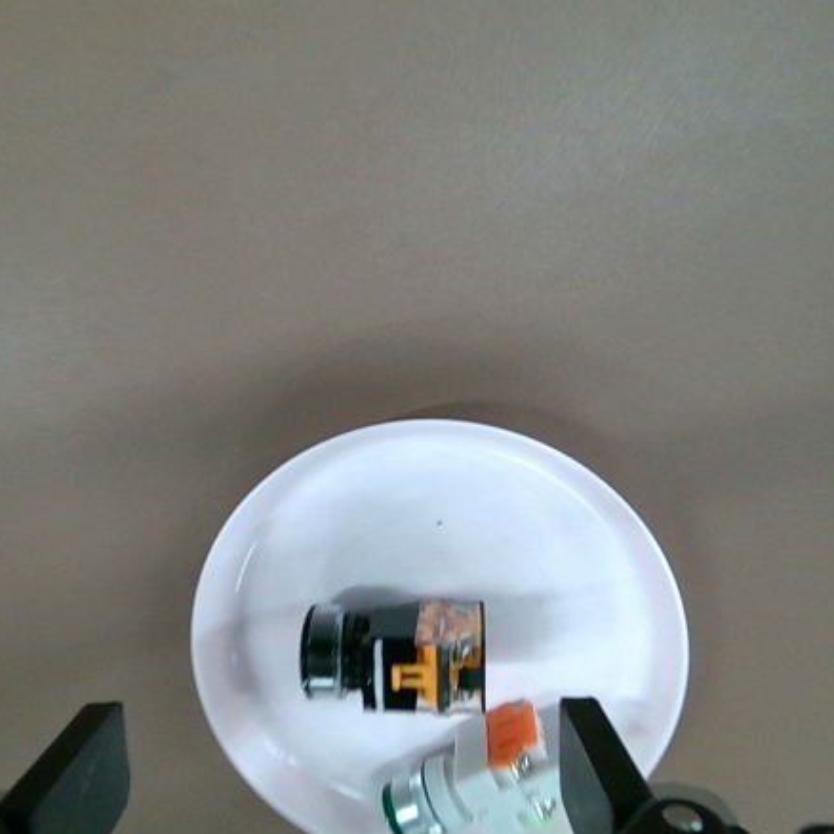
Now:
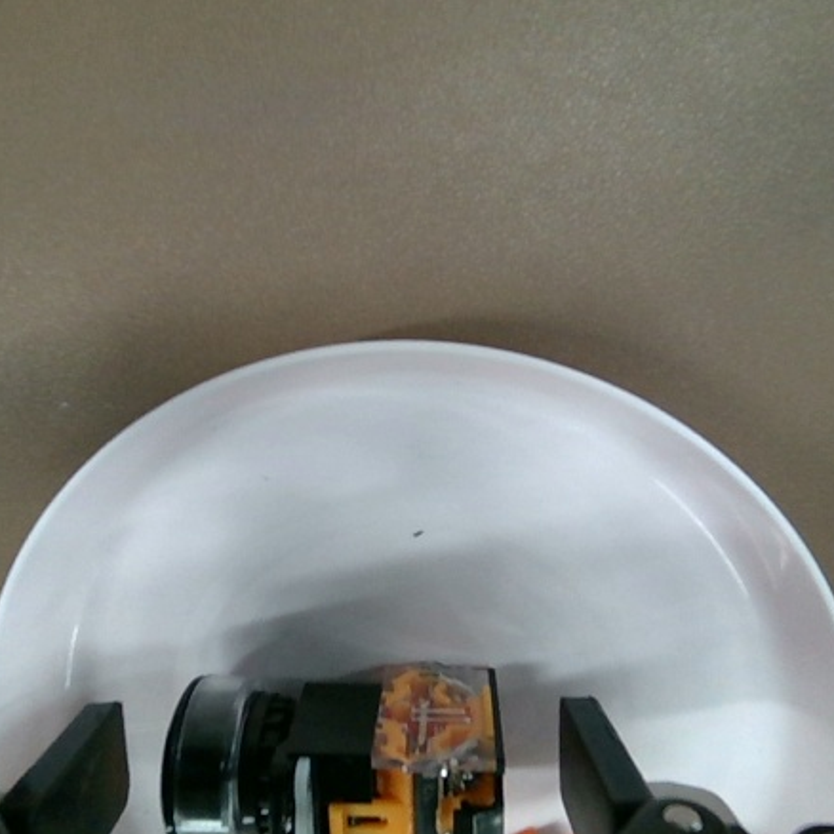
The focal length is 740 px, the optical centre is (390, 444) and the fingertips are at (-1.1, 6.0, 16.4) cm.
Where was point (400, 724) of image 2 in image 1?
[430, 626]
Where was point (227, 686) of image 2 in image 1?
[331, 610]
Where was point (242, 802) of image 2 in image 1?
[343, 669]
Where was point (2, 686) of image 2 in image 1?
[202, 611]
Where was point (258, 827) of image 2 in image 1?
[351, 683]
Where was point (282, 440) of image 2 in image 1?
[362, 470]
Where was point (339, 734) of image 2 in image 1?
[397, 629]
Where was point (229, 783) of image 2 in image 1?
[337, 659]
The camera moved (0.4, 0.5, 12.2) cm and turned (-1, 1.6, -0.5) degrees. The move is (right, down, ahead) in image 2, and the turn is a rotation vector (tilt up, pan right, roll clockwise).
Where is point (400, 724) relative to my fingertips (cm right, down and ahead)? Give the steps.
In image 1: (430, 626)
Lens distortion: small
Corrected for the turn = (430, 626) rotated by (1, -1.6, 0.5) degrees = (408, 612)
Shift in y = 612 - 724 = -112 px
Pixels from centre = 612 - 444 = 168 px
Depth = (focal length * move down - pixels from centre * move ahead) / shift = (740 * 0.5 - 168 * 12.2) / (-112) = (370 - 2049.6) / (-112) = -1679.6 / (-112) = 15.0 cm
Right of the camera = (x - centre x) * depth / focal length = (400 - 390) * 15.0 / 740 = 0.2 cm
Down from the camera = (y - centre y) * depth / focal length = (724 - 444) * 15.0 / 740 = 5.7 cm
From the fingertips = (right, down, depth) - fingertips = (0.2, 5.7, 15.0) - (-1.1, 6.0, 16.4) = (1.3, -0.3, -1.4) cm
If I closed now, would that point be between the fingertips? yes
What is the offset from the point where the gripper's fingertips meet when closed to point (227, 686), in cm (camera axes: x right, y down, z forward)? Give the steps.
In image 1: (331, 610)
Lens distortion: small
Corrected for the turn = (331, 610) rotated by (1, -1.6, 0.5) degrees = (309, 596)
Shift in y = 596 - 686 = -90 px
Pixels from centre = 596 - 444 = 152 px
Depth = (focal length * move down - pixels from centre * move ahead) / shift = (740 * 0.5 - 152 * 12.2) / (-90) = (370 - 1854.4) / (-90) = -1484.4 / (-90) = 16.5 cm
Right of the camera = (x - centre x) * depth / focal length = (227 - 390) * 16.5 / 740 = -3.6 cm
Down from the camera = (y - centre y) * depth / focal length = (686 - 444) * 16.5 / 740 = 5.4 cm
From the fingertips = (right, down, depth) - fingertips = (-3.6, 5.4, 16.5) - (-1.1, 6.0, 16.4) = (-2.5, -0.6, 0.1) cm
If I closed now, would that point be between the fingertips? maybe
